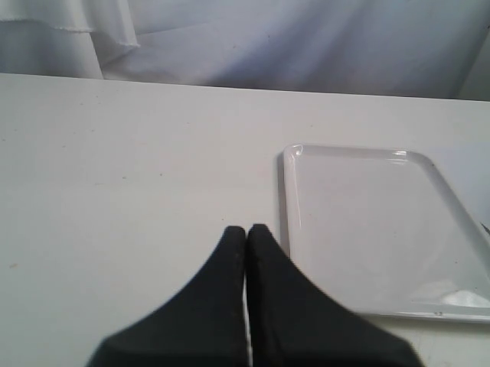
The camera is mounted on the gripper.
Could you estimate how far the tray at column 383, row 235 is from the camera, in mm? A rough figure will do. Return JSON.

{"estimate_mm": 383}

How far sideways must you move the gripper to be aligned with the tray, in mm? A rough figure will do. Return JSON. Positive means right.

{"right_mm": 140}

